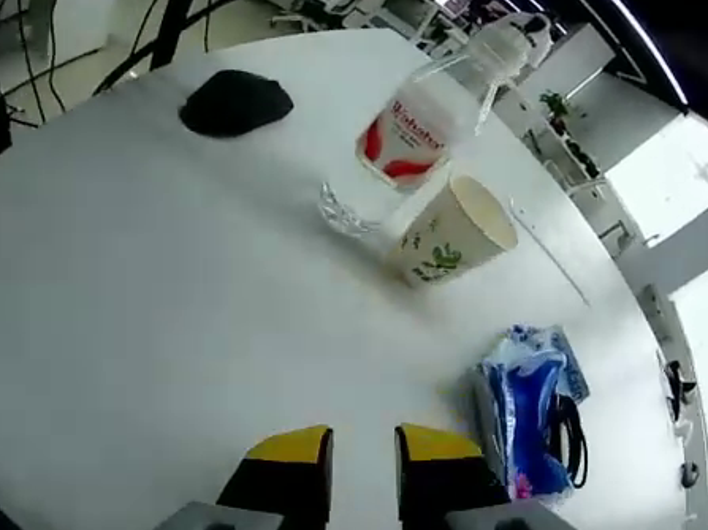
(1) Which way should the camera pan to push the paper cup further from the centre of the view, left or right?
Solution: left
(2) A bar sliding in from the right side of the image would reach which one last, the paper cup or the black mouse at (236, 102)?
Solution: the black mouse
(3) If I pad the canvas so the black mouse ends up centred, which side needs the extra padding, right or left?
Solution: left
